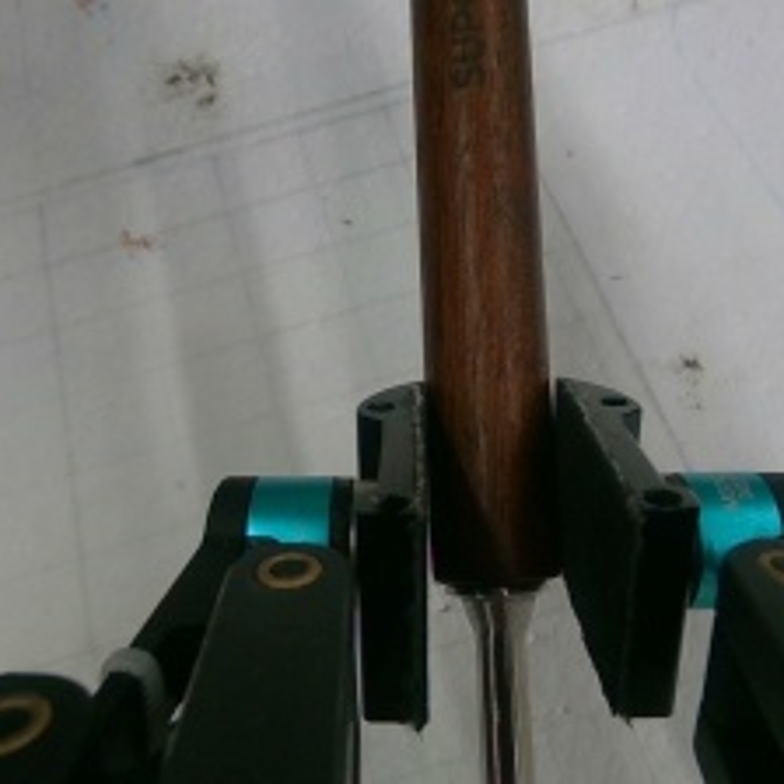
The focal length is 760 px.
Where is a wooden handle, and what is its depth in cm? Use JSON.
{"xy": [470, 50], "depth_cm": 9.2}
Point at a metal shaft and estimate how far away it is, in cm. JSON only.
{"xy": [498, 607], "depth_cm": 9.4}
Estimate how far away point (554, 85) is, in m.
0.20
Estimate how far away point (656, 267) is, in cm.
17.7
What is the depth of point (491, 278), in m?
0.09
